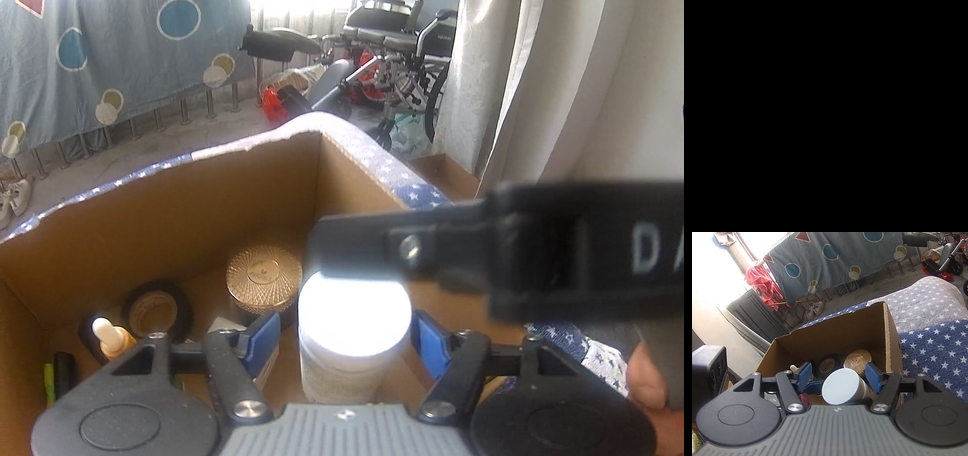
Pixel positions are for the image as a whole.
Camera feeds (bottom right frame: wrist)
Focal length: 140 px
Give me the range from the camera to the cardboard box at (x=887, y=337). It's roughly 0.185 m from the lens.
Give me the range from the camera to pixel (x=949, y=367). It's roughly 0.197 m from the lens.
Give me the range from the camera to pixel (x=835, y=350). It's roughly 0.363 m from the lens.
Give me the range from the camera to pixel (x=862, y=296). It's roughly 1.636 m from the lens.
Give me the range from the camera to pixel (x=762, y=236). It's roughly 1.595 m from the lens.
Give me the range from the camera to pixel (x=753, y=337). It's roughly 1.235 m from the lens.
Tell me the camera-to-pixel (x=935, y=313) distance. The camera is 0.290 m from pixel (x=935, y=313).
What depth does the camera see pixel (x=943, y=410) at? Somewhere near 0.045 m.
